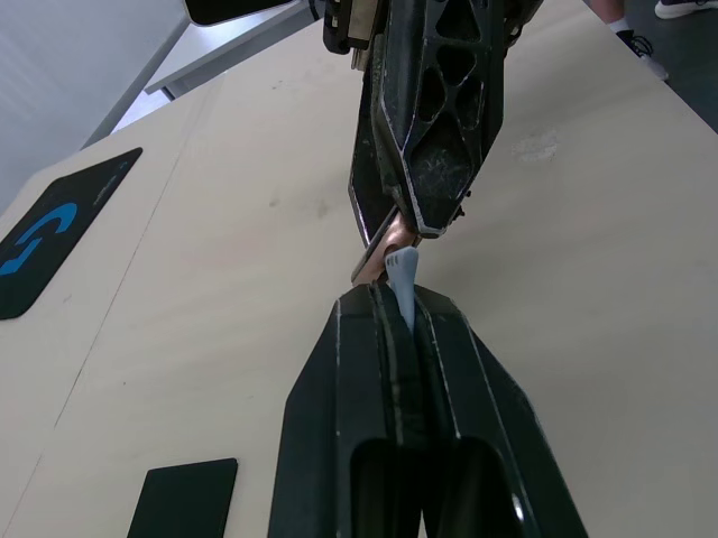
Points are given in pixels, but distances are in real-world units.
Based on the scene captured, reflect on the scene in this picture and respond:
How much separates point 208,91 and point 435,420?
24.80 inches

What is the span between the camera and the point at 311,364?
6.8cm

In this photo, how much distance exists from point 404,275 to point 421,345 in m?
0.017

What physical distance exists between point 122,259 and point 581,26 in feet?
1.316

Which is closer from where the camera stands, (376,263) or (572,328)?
(376,263)

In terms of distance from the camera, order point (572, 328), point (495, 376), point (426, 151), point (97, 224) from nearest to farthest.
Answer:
point (495, 376), point (426, 151), point (572, 328), point (97, 224)

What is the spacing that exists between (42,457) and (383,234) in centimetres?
29.1

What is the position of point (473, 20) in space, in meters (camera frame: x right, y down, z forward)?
(0.024, -0.052, 0.090)

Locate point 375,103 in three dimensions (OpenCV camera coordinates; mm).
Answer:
(4, -37, 98)

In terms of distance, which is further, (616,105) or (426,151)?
(616,105)

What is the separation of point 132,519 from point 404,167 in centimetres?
21.9

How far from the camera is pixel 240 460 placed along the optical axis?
0.206m

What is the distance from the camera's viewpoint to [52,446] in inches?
10.78

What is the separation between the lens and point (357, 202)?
134 mm

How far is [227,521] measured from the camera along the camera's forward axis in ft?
0.616

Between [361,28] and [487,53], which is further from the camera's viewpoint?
[361,28]

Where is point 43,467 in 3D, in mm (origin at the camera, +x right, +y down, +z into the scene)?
(-189, 119, 265)

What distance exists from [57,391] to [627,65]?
1.382 feet

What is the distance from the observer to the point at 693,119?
0.206 meters

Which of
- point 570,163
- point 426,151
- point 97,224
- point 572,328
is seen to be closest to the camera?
point 426,151

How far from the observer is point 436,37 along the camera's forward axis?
0.288 ft

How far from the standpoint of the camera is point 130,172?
52.5 cm

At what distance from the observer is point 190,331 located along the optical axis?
282mm
